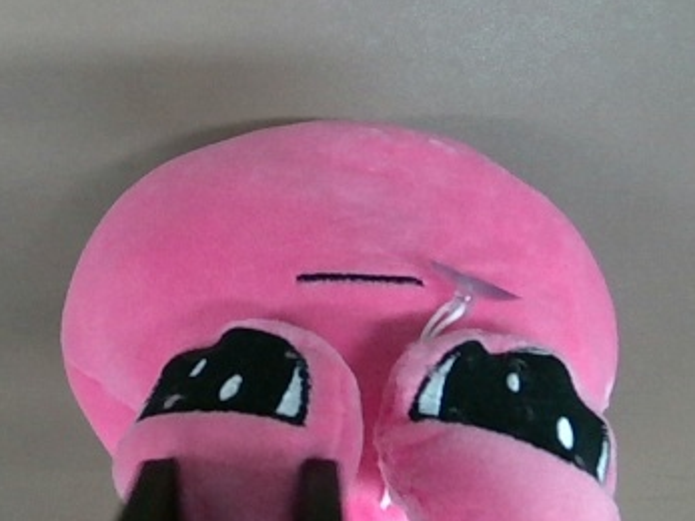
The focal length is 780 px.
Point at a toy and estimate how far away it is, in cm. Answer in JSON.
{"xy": [349, 295], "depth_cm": 20.7}
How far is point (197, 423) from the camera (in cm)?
16.3
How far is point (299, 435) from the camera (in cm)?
16.1
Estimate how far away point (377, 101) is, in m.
0.320
